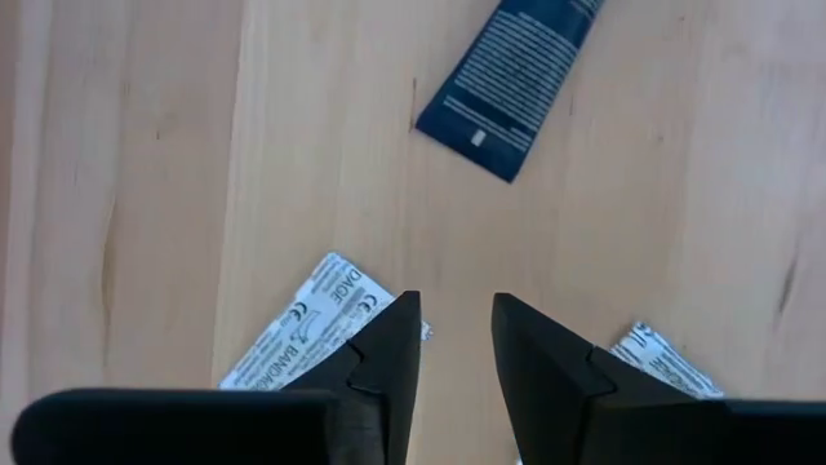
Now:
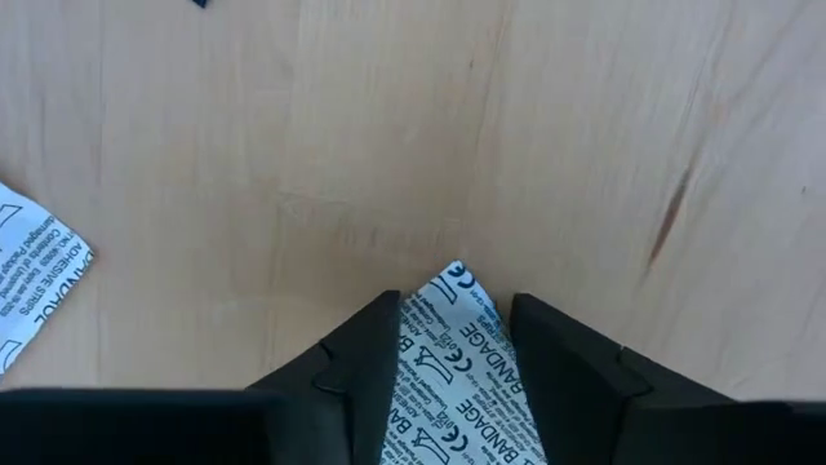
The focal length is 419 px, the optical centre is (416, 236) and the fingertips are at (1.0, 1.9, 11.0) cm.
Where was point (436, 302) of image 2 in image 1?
[632, 348]
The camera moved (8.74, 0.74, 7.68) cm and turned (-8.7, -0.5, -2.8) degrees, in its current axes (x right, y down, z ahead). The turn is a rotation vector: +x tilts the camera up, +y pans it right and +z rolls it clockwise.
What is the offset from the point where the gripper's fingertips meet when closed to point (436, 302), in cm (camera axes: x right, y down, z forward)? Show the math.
Same point in image 1: (632, 348)
Lens distortion: small
Without the rotation = (632, 348) rotated by (8.7, 0.5, 2.8) degrees = (626, 292)
Shift in x = 626 − 436 = 190 px
Pixels from centre = 626 − 416 = 210 px
Depth = (focal length × move right − pixels from centre × move ahead) ÷ shift = (419 × 8.74 − 210 × 7.68) ÷ 190 = (3662.06 − 1612.8) ÷ 190 = 2049.26 ÷ 190 = 10.8 cm
Right of the camera = (x − centre x) × depth ÷ focal length = (436 − 416) × 10.8 ÷ 419 = 0.5 cm
Down from the camera = (y − centre y) × depth ÷ focal length = (302 − 236) × 10.8 ÷ 419 = 1.7 cm
Offset = (right, down, depth) − fingertips = (0.5, 1.7, 10.8) − (1.0, 1.9, 11.0) = (-0.5, -0.2, -0.2) cm
If I closed now, would that point be between the fingertips? yes
